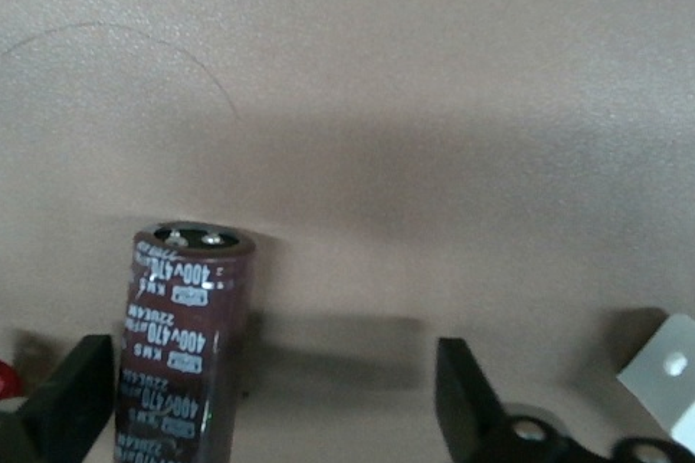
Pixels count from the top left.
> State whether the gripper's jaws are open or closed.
The jaws are open, with a wide gap between the two black fingers.
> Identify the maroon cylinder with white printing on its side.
It is an electrolytic capacitor marked 400V and 470 µF.
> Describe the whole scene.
A maroon capacitor with white printing stands on a plain greyish-beige surface, next to the left one of two black gripper fingers. A pale plate with a round hole is partly visible at the right edge, and a small part of a red object shows at the left edge. Soft shadows and a thin curved line mark the otherwise bare surface.
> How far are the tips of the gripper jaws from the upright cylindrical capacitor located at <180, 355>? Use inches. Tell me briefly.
About 1.7 inches from the upright cylindrical capacitor located at <180, 355>.
